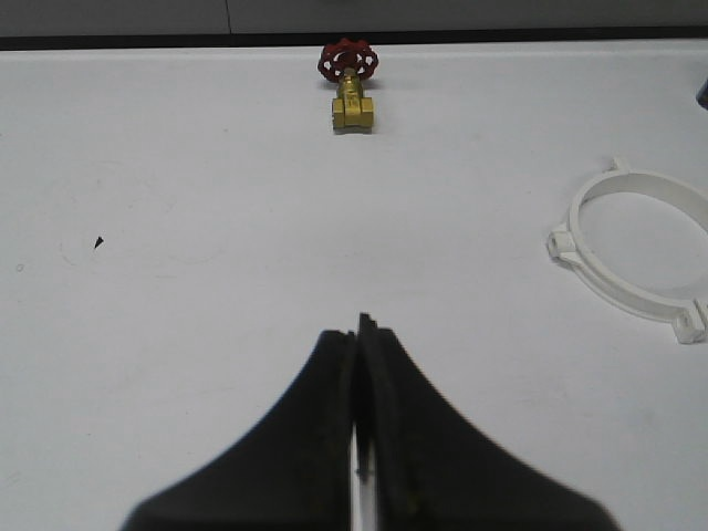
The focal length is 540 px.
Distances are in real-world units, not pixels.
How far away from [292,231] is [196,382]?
0.124 metres

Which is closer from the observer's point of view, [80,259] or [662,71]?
[80,259]

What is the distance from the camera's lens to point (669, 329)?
356 mm

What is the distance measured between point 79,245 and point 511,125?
1.164ft

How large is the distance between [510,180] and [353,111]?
139 millimetres

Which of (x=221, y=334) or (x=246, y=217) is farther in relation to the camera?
(x=246, y=217)

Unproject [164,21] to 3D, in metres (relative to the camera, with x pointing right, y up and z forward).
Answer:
(-0.180, 0.208, 0.517)

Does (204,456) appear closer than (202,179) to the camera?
Yes

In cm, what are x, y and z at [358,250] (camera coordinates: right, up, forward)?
(0.3, -0.7, 38.6)

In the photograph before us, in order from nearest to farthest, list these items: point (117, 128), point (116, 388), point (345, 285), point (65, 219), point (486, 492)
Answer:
point (486, 492), point (116, 388), point (345, 285), point (65, 219), point (117, 128)

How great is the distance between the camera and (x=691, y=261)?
15.35 inches

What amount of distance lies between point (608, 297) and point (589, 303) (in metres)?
0.014

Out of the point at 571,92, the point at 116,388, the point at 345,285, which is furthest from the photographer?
the point at 571,92

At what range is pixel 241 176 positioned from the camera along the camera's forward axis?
425mm

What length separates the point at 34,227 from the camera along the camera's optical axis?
0.389m

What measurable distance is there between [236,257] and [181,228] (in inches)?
1.90

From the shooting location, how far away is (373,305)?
14.17 inches

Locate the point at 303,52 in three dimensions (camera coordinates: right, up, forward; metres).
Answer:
(-0.050, 0.182, 0.525)

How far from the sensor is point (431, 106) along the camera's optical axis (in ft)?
1.582

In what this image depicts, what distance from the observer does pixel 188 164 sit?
431 mm

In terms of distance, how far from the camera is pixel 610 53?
1.750 ft

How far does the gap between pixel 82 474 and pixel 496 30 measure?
1.692 ft

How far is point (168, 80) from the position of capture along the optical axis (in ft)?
1.618
